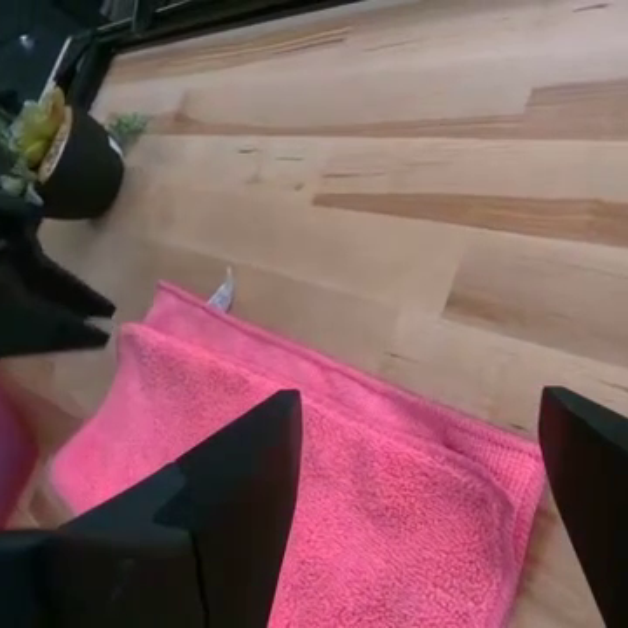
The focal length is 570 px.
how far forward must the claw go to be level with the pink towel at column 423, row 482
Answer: 0.098 m
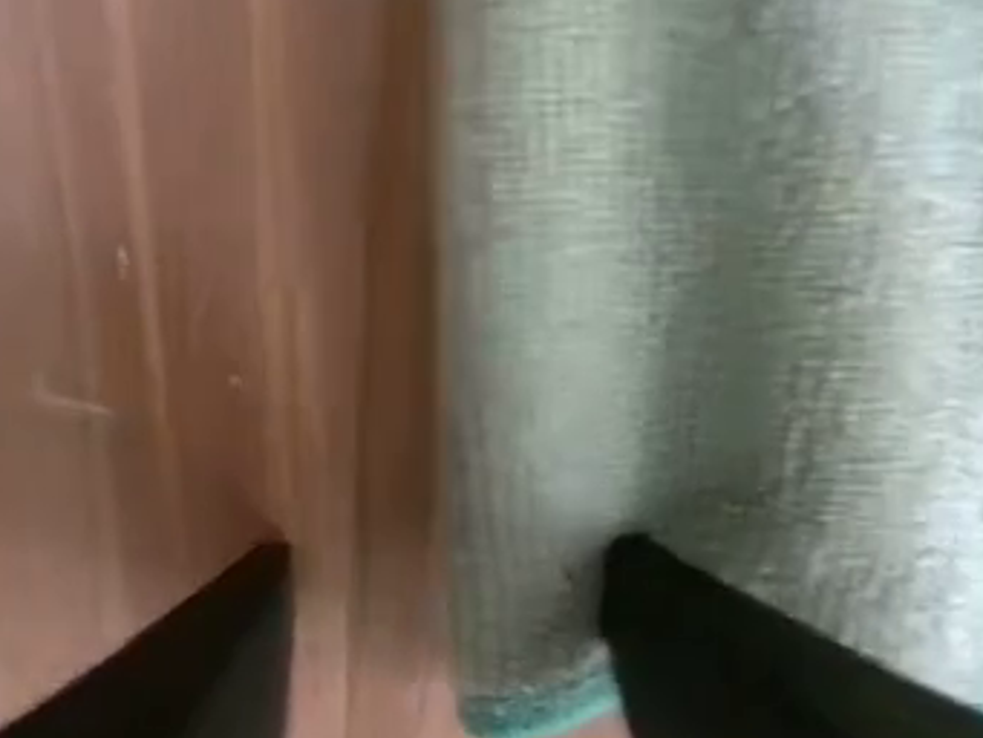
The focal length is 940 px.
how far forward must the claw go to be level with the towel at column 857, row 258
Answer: 0.005 m
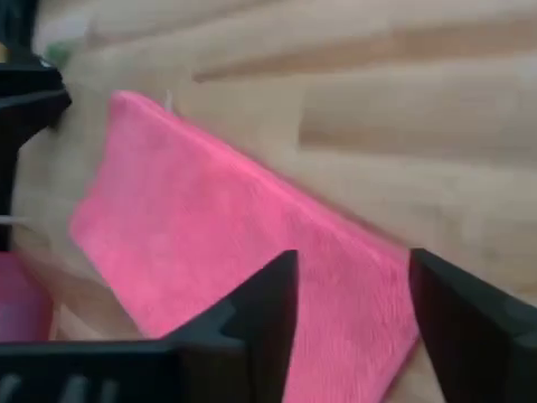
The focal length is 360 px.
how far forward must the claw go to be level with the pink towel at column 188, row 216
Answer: 0.139 m
